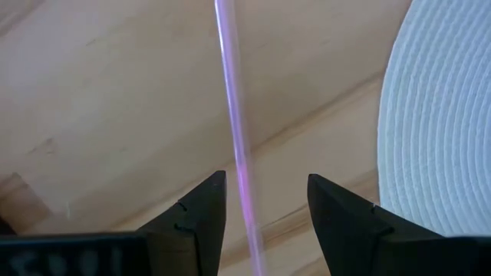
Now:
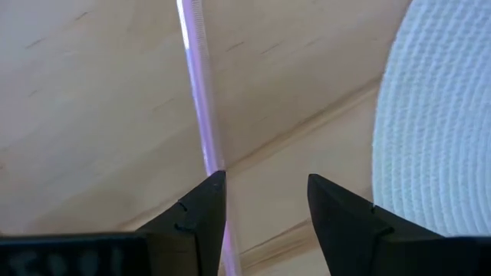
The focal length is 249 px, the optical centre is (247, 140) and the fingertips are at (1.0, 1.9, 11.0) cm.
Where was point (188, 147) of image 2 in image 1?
[219, 131]
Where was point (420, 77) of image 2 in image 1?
[417, 71]
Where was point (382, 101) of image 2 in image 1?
[385, 91]
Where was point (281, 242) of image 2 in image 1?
[300, 216]
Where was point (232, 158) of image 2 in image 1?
[257, 141]
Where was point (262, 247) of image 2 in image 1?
[283, 220]
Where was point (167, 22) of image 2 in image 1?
[205, 25]
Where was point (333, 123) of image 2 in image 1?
[342, 111]
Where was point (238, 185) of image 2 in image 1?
[260, 166]
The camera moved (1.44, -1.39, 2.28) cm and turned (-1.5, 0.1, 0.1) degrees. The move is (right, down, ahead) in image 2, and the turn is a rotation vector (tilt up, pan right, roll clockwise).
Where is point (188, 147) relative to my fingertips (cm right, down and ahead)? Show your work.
Same point in image 1: (219, 131)
Lens distortion: small
Without the rotation = (219, 131) rotated by (1.5, -0.1, -0.1) degrees = (219, 125)
Parallax in x = 219 - 188 = 31 px
Pixels from centre = 219 - 247 = -28 px
Depth = (focal length * move right - pixels from centre * move ahead) / parallax = (249 * 1.44 - (-28) * 2.28) / 31 = (358.56 - (-63.84)) / 31 = 422.4 / 31 = 13.6 cm
Right of the camera = (x - centre x) * depth / focal length = (188 - 247) * 13.6 / 249 = -3.2 cm
Down from the camera = (y - centre y) * depth / focal length = (147 - 140) * 13.6 / 249 = 0.4 cm
From the fingertips = (right, down, depth) - fingertips = (-3.2, 0.4, 13.6) - (1.0, 1.9, 11.0) = (-4.2, -1.5, 2.6) cm
Between the fingers? no
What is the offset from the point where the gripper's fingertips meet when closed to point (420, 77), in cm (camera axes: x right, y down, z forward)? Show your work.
Same point in image 1: (417, 71)
Lens distortion: small
Without the rotation = (417, 71) rotated by (1.5, -0.1, -0.1) degrees = (418, 64)
Parallax in y = 64 - 77 = -13 px
Pixels from centre = 64 - 140 = -76 px
Depth = (focal length * move down - pixels from centre * move ahead) / parallax = (249 * (-1.39) - (-76) * 2.28) / (-13) = (-346.11 - (-173.28)) / (-13) = -172.83 / (-13) = 13.3 cm
Right of the camera ~ 9.4 cm
Down from the camera ~ -3.4 cm
From the fingertips = (right, down, depth) - fingertips = (9.4, -3.4, 13.3) - (1.0, 1.9, 11.0) = (8.4, -5.3, 2.3) cm
Between the fingers? no
